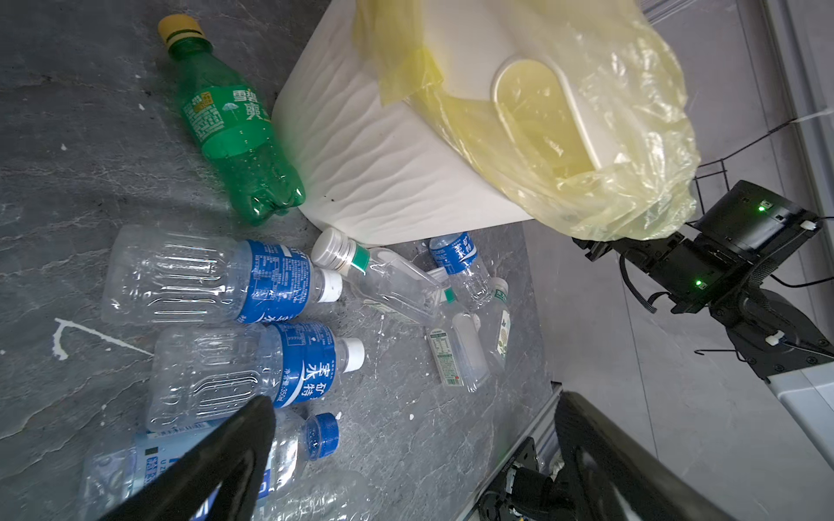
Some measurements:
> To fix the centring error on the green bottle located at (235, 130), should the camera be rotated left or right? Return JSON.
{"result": "left"}
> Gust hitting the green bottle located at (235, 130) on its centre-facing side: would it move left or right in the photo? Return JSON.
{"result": "left"}
